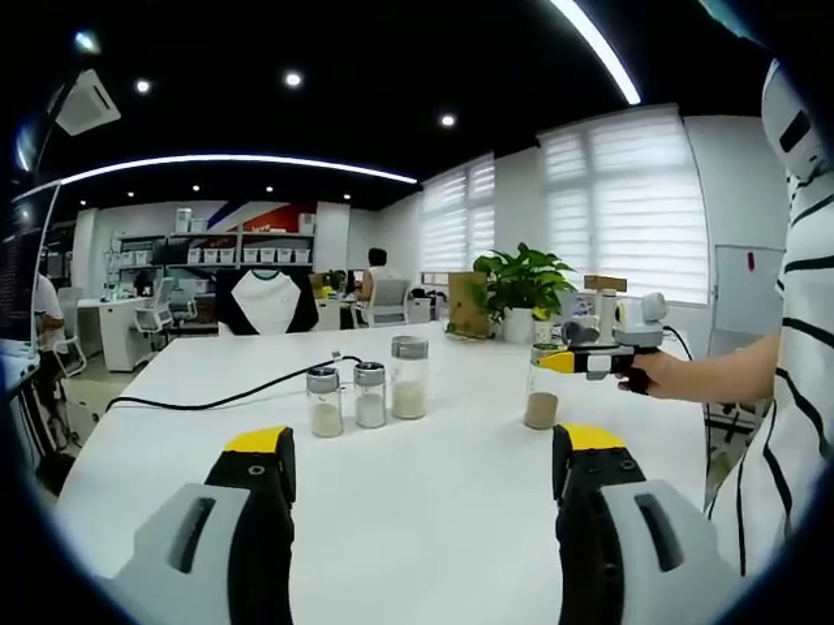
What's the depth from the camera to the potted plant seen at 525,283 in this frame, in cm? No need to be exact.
Seen from the camera, the potted plant seen at 525,283 lies at a depth of 88 cm.
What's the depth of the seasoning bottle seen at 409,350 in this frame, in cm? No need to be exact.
Seen from the camera, the seasoning bottle seen at 409,350 lies at a depth of 38 cm.
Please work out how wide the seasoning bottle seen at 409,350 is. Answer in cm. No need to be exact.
To fit around the seasoning bottle seen at 409,350, the fingers should spread 5 cm.
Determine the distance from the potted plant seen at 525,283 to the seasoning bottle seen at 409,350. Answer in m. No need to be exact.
A string stretched from the potted plant seen at 525,283 to the seasoning bottle seen at 409,350 would measure 0.63 m.
